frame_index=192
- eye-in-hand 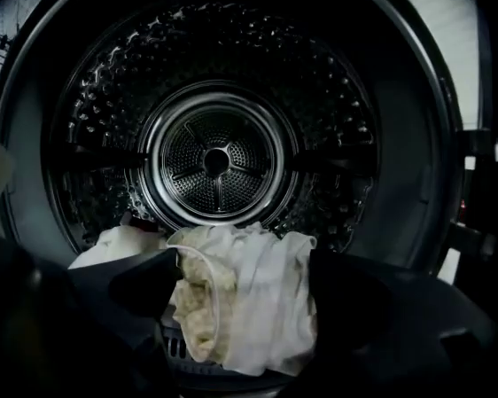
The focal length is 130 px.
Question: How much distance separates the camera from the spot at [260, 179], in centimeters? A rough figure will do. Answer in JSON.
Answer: {"value_cm": 49}

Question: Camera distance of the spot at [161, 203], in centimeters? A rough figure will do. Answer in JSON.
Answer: {"value_cm": 44}

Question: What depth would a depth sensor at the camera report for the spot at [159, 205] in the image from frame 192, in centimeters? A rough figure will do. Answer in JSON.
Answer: {"value_cm": 44}

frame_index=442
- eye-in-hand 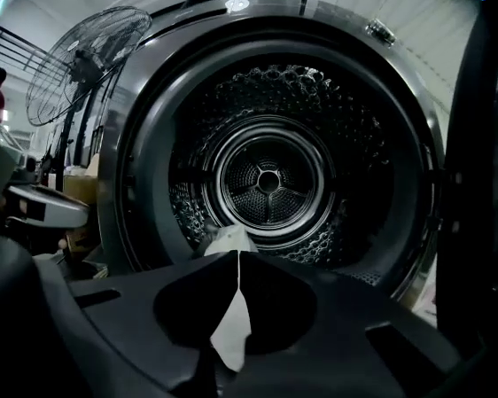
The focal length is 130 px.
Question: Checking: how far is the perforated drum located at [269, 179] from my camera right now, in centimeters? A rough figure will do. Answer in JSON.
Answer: {"value_cm": 59}

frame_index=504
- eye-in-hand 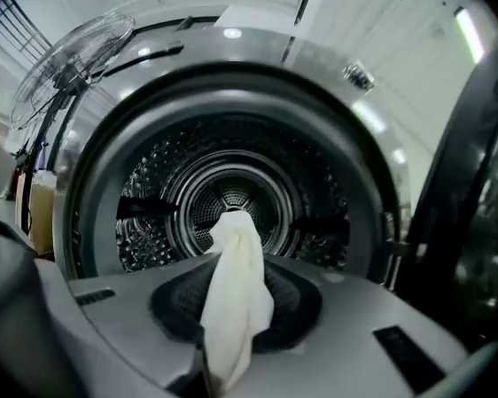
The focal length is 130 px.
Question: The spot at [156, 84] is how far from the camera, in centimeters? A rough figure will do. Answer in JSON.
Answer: {"value_cm": 11}

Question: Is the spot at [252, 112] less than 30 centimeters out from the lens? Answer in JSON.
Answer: {"value": true}

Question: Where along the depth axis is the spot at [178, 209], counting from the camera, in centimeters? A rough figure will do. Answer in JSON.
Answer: {"value_cm": 54}

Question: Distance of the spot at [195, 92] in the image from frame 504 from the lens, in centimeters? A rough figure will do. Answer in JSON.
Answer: {"value_cm": 12}

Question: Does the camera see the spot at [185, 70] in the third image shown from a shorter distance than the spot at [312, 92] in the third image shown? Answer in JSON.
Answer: {"value": true}

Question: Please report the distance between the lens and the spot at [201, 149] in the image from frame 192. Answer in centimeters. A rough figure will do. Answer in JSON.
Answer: {"value_cm": 45}

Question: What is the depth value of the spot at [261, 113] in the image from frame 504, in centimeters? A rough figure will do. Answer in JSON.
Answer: {"value_cm": 14}

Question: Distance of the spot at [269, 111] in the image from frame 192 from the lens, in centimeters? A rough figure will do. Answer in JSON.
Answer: {"value_cm": 41}

